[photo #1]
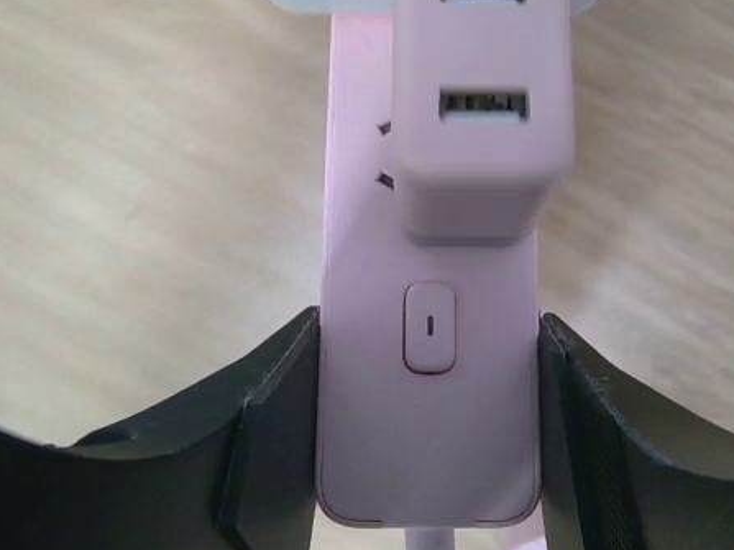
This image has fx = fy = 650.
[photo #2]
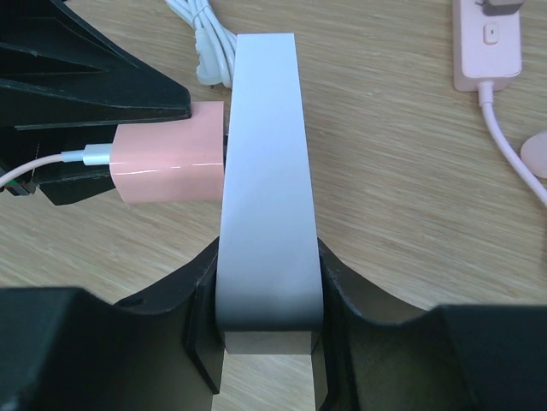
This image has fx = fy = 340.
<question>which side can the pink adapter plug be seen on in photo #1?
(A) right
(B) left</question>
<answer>A</answer>
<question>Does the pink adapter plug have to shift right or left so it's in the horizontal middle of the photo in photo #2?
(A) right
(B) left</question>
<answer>A</answer>
